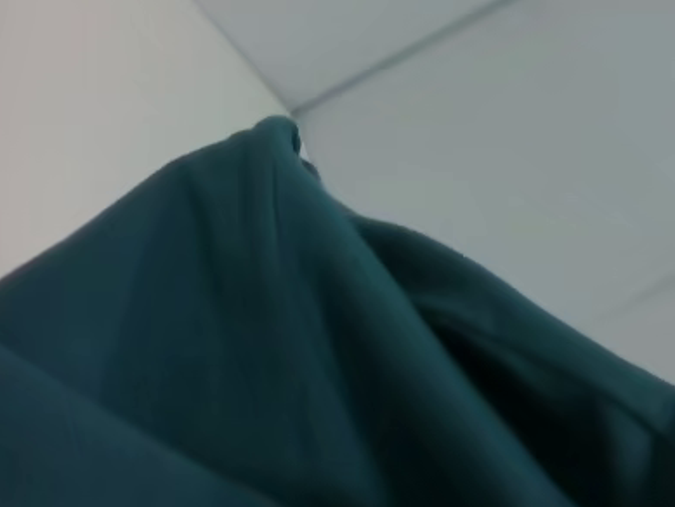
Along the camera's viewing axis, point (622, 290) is 921mm out.
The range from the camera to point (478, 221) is 1016mm.
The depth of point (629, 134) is 980mm.
